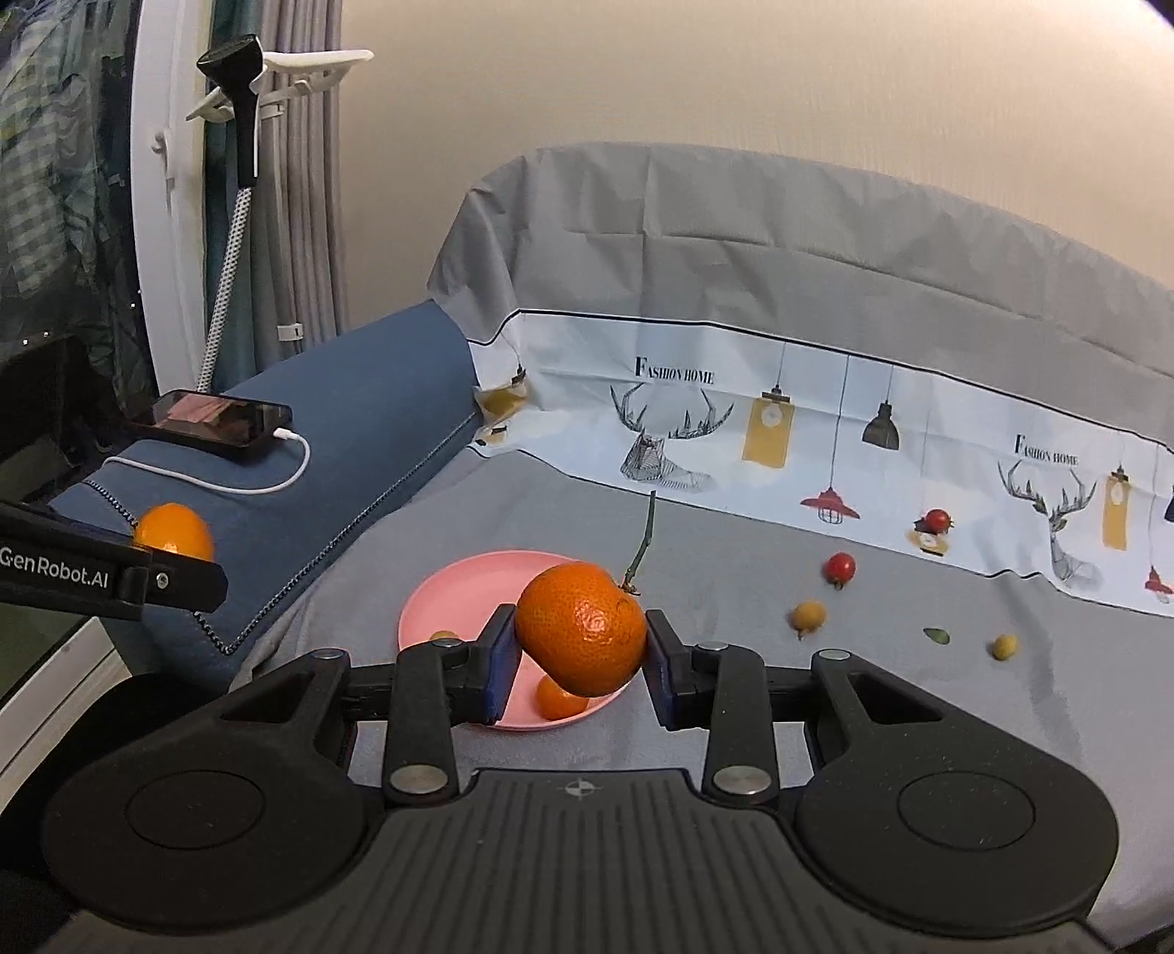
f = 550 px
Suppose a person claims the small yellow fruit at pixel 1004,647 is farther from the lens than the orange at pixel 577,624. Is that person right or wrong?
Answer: right
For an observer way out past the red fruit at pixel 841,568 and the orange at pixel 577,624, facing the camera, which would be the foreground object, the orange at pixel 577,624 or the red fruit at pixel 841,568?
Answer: the red fruit
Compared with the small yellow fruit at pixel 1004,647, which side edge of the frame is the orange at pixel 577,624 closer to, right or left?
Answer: left
